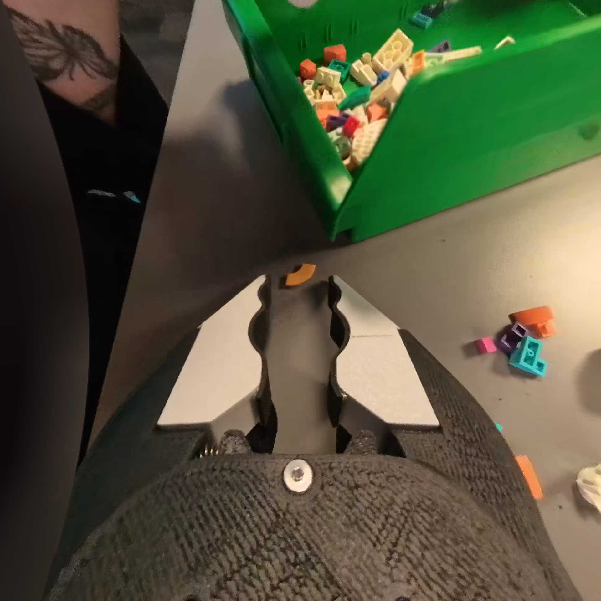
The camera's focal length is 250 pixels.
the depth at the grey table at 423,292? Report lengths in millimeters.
About 152 millimeters.
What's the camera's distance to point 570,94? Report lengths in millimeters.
About 88 millimeters.
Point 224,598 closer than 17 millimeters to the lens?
No.
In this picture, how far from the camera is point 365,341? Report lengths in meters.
About 0.089 meters.
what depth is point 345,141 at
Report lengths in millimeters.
About 175 millimeters.
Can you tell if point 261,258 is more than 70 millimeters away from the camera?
Yes.
